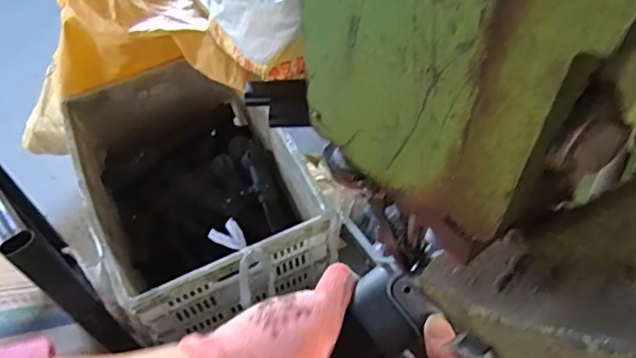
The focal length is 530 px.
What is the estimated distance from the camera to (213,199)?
1.445 metres

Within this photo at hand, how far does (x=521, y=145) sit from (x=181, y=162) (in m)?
1.428

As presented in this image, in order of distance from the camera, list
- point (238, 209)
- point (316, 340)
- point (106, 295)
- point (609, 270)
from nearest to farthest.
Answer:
1. point (609, 270)
2. point (316, 340)
3. point (106, 295)
4. point (238, 209)

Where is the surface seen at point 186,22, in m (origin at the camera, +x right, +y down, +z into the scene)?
(-0.322, -0.385, 1.311)

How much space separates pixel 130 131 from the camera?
1528 mm

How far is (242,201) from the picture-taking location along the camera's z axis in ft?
4.696

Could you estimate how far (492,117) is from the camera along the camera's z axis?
0.461ft

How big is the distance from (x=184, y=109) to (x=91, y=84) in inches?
10.54

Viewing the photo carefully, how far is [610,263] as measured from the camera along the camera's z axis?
17.6 centimetres

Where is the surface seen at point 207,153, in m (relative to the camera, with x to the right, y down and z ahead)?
(-0.312, -0.073, 1.508)

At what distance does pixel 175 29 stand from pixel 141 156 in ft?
1.306

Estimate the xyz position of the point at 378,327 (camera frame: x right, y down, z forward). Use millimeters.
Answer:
(39, 97, 349)

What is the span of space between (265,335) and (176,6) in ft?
3.901

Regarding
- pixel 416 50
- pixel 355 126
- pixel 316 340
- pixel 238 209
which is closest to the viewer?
pixel 416 50

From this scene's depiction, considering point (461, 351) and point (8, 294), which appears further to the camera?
point (8, 294)

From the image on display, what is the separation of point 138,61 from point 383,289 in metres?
1.197

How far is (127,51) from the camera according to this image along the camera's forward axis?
51.21 inches

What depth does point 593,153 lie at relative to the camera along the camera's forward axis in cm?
13.9

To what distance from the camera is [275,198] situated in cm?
141.4

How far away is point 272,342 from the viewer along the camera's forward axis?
0.314m

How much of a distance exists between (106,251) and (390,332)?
922 mm

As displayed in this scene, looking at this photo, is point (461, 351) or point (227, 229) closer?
point (461, 351)

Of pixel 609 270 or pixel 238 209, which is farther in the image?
pixel 238 209
